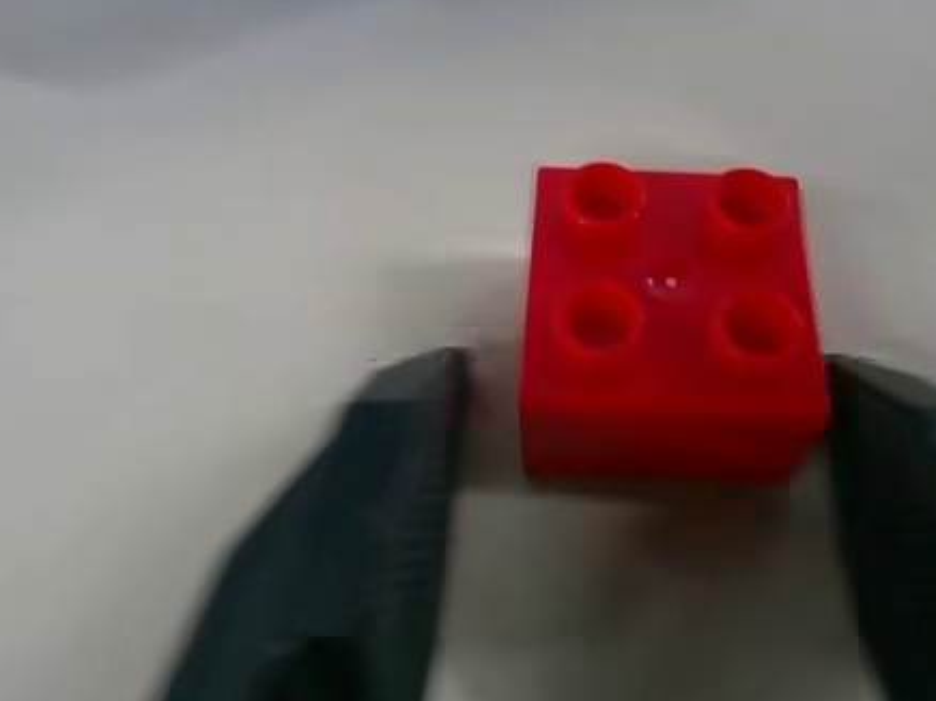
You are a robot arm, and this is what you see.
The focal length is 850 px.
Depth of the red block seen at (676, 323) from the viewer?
8.7 centimetres

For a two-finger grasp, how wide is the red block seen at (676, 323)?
3.1 centimetres

